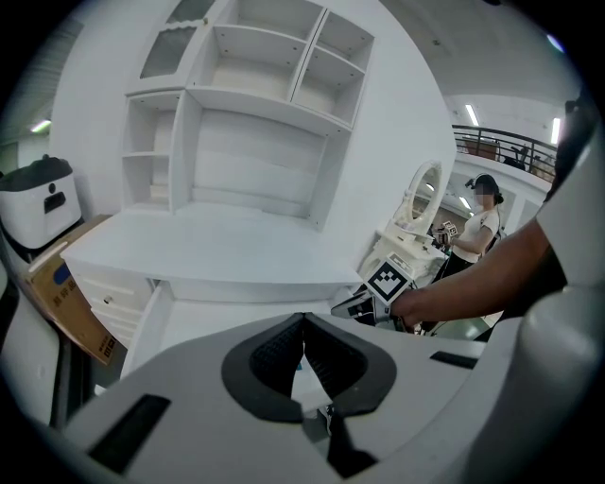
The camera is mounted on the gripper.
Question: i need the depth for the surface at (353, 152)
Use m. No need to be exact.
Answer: 0.81 m.

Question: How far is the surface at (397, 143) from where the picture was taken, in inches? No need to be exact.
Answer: 33 in.

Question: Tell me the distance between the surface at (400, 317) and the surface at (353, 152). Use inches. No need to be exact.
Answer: 37 in.

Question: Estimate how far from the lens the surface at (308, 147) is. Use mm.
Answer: 725 mm.

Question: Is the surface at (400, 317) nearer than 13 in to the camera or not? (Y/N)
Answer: Y.

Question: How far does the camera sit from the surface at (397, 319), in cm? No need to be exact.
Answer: 22 cm.

